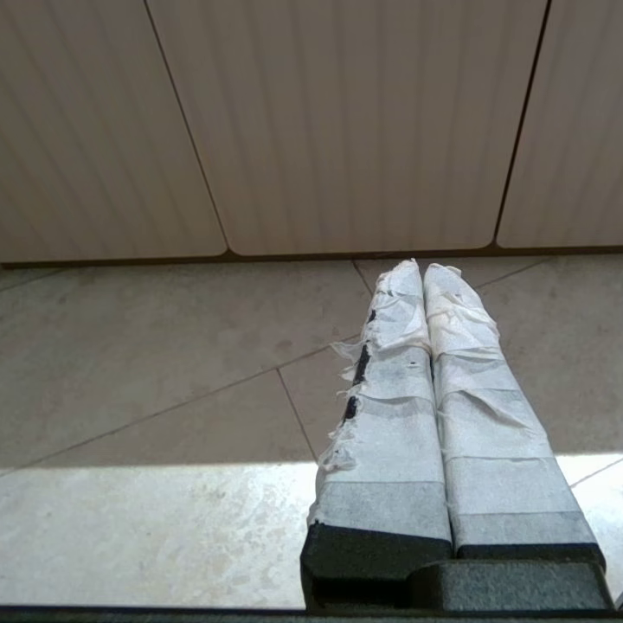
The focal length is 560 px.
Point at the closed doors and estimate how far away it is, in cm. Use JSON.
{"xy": [349, 120], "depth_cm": 71.1}
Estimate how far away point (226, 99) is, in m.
0.681
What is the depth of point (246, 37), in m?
0.616
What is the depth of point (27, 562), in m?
0.703
